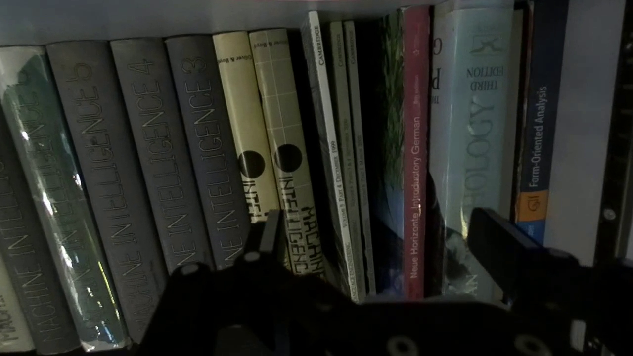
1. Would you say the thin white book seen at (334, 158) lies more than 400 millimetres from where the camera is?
no
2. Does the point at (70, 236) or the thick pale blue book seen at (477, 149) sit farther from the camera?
the point at (70, 236)
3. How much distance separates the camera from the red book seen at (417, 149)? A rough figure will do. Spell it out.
two hundred thirty-six millimetres
